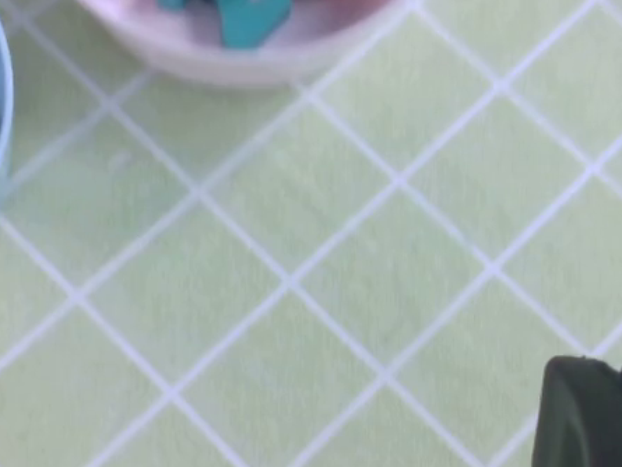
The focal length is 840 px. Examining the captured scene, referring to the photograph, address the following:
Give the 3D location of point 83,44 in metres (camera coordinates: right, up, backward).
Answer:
(-0.079, 0.066, -0.294)

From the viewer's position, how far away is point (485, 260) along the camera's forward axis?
0.965 feet

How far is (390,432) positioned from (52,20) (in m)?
0.182

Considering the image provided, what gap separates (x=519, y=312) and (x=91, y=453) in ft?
0.487

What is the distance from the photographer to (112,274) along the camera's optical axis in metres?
0.277

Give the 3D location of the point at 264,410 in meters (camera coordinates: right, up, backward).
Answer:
(-0.015, -0.057, -0.273)

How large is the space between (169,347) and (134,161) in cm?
6.4

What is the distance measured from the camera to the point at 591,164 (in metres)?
0.308

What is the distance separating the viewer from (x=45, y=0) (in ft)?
0.972

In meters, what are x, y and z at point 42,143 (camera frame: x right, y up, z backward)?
(-0.090, 0.030, -0.284)

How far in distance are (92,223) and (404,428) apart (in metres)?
0.123

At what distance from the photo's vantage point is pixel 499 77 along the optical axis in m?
0.312

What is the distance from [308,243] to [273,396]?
2.07 inches

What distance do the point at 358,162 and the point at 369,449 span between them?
0.319ft

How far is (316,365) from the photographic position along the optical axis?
0.915ft

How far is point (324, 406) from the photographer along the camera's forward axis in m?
0.276

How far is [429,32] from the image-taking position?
31.3cm

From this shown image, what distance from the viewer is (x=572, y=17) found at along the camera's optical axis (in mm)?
323
